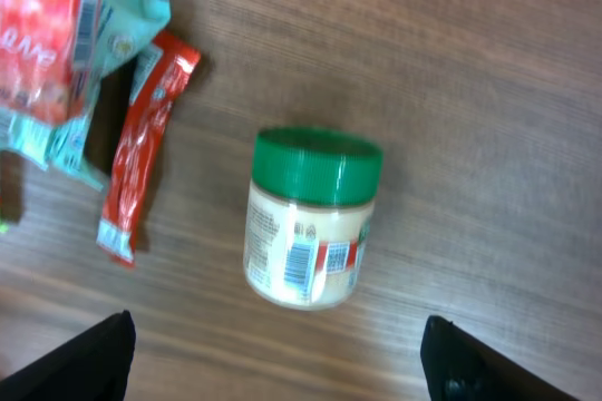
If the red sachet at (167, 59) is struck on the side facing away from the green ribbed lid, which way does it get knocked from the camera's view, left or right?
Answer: right
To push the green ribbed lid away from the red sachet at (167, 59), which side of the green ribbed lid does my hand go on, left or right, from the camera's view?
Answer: left
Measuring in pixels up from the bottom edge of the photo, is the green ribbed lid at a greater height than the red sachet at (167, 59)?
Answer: no
